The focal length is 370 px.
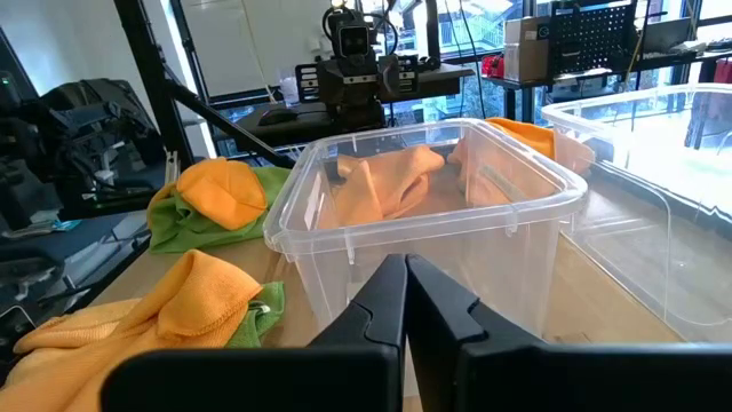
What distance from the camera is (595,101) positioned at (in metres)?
0.424

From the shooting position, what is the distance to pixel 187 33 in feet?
9.970

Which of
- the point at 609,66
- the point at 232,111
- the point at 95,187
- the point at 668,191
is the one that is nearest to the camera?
the point at 668,191

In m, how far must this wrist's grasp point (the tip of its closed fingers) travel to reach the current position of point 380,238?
0.091

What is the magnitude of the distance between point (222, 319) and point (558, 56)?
268.4 cm

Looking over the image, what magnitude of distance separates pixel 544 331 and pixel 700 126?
30.7cm

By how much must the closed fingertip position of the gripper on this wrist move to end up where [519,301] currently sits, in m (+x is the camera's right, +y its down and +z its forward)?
(0.080, 0.039, 0.119)

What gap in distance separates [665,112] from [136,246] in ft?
2.486

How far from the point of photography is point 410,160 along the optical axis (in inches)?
16.30

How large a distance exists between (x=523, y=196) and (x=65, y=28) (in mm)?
3451

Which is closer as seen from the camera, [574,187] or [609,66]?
[574,187]

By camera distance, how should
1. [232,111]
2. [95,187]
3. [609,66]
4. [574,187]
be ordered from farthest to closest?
1. [232,111]
2. [609,66]
3. [95,187]
4. [574,187]

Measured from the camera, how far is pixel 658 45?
2.686 meters

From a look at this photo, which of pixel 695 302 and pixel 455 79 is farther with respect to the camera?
pixel 455 79

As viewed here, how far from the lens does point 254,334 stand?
32.8 cm

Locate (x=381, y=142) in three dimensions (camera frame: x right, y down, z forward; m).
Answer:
(0.010, -0.072, 0.415)

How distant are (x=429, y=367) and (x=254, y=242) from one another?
1.665ft

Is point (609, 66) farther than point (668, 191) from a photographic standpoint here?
Yes

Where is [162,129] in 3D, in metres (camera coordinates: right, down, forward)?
(-0.397, -0.147, 0.700)

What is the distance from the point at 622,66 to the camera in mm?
2431

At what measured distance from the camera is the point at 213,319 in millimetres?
303

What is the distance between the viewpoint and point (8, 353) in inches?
13.75

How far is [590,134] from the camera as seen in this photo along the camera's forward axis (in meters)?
0.327

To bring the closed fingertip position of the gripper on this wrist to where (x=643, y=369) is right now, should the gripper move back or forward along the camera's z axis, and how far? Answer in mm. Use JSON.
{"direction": "back", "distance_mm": 75}

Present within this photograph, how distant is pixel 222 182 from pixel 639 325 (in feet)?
1.705

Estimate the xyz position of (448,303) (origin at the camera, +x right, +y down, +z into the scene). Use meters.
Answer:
(0.015, 0.019, 0.074)

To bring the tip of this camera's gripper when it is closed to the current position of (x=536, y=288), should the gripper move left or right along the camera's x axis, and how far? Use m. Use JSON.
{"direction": "right", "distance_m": 0.089}
